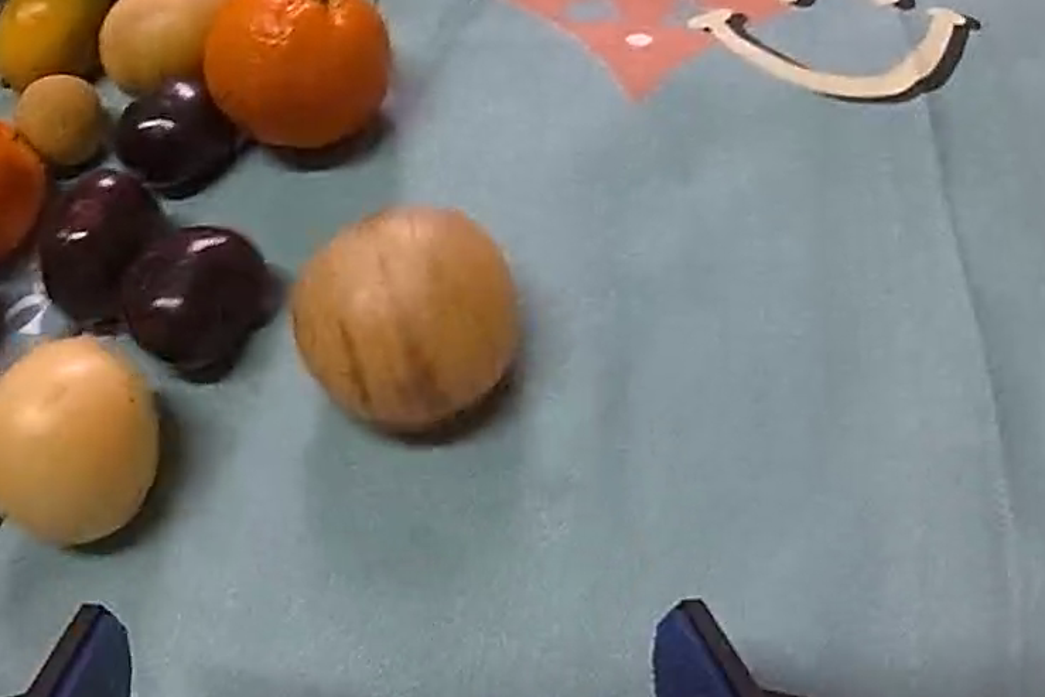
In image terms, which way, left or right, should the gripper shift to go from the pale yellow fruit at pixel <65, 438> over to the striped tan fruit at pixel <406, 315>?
right
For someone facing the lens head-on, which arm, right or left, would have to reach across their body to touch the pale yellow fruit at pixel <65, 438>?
left
